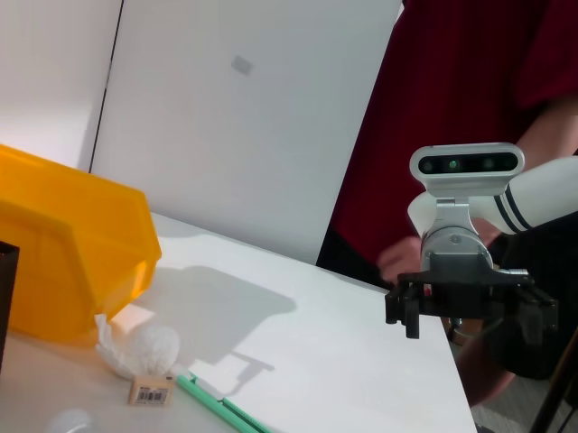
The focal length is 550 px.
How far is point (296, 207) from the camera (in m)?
0.901
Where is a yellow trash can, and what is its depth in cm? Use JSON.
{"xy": [73, 262], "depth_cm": 45.5}
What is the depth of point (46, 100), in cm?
72.8
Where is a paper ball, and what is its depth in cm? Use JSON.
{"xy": [140, 350], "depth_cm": 48.1}
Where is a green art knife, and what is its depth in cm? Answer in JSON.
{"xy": [218, 407], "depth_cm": 46.0}
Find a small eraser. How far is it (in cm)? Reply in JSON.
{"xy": [151, 391], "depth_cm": 44.3}
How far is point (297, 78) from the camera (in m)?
0.846
